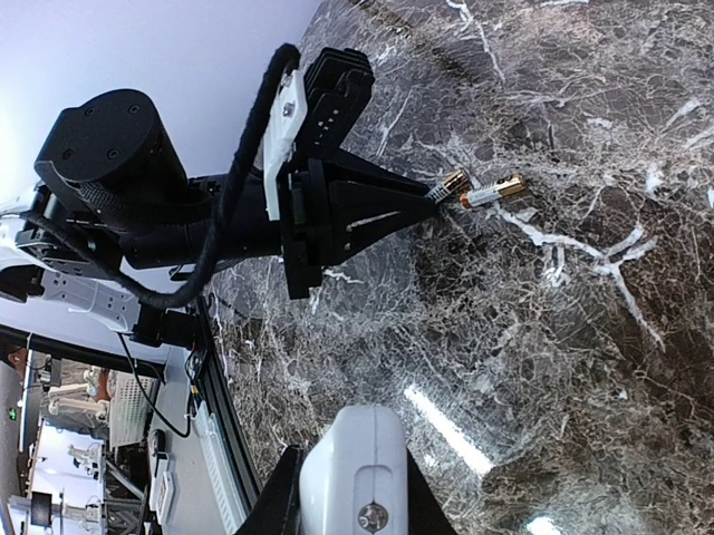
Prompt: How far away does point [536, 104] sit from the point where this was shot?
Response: 8.0 in.

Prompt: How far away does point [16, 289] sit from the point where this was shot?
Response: 12.9 in.

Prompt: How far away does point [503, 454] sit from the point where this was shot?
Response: 6.6 in.

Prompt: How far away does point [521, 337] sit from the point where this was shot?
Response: 7.1 in.

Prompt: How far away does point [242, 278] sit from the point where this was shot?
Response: 21.3 in.

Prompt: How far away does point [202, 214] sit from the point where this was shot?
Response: 8.2 in.

